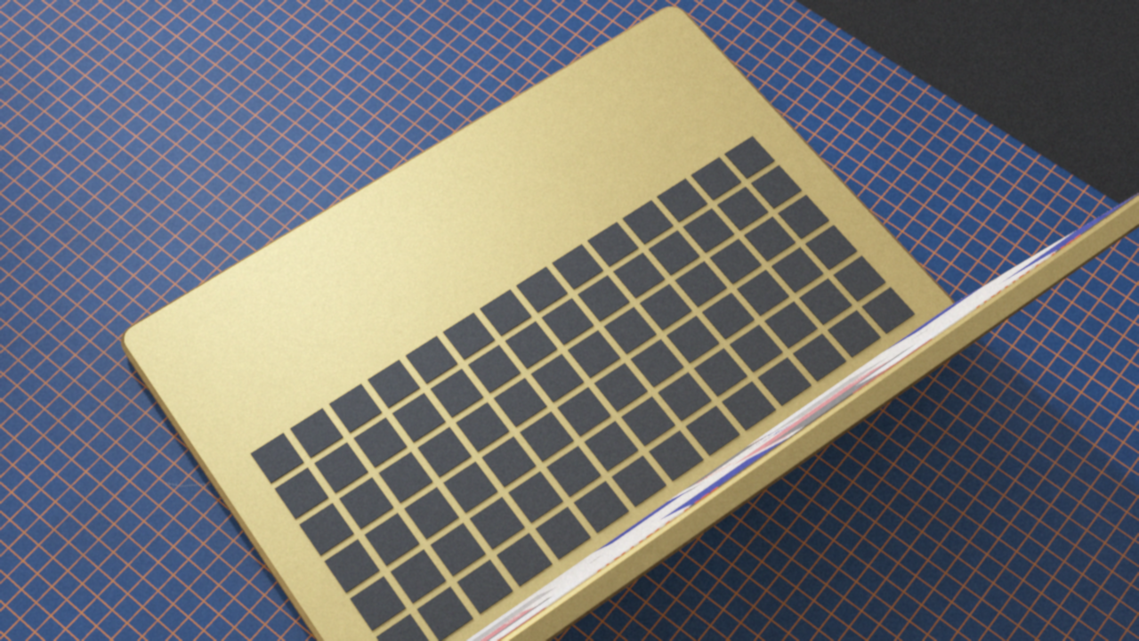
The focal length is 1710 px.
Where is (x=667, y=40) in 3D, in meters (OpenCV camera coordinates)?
(0.046, -0.130, 0.793)

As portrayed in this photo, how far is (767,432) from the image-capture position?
70.3 centimetres

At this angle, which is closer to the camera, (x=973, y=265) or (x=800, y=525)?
(x=800, y=525)

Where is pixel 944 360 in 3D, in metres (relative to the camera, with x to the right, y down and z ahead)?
(0.116, 0.012, 0.526)

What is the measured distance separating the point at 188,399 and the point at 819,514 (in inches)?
10.48

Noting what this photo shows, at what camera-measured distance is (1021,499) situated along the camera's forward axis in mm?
702

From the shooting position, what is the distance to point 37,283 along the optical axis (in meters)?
0.750

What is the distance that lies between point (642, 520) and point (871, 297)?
0.153 metres

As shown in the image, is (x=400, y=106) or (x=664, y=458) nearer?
(x=664, y=458)

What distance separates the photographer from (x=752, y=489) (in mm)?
506

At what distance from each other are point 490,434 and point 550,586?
94mm

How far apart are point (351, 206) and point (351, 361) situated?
0.076 meters

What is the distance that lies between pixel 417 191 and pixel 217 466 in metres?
0.151

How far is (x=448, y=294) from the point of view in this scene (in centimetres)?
73.3

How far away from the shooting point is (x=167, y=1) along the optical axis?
819mm

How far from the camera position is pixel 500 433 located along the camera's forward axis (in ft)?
2.305

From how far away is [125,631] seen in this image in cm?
67.9

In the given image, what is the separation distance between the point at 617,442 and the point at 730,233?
4.36 inches

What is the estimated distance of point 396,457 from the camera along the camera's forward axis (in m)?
0.699

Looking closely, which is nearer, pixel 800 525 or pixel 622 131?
pixel 800 525

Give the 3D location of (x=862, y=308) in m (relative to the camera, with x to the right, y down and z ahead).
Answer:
(0.125, -0.005, 0.729)
